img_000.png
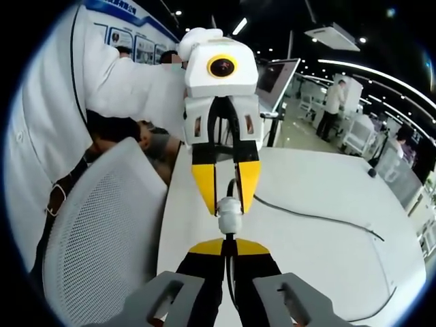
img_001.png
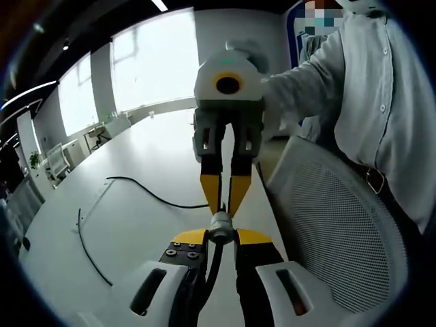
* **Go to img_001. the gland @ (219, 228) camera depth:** 107 millimetres
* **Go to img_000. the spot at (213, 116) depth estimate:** 160 millimetres
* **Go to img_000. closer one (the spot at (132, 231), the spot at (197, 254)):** The spot at (197, 254)
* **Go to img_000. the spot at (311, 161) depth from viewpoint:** 529 millimetres
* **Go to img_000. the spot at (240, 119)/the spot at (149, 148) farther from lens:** The spot at (149, 148)
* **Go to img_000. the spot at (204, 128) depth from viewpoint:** 140 millimetres
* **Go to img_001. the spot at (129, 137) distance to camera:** 1032 millimetres
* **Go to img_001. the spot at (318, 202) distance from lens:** 221 millimetres
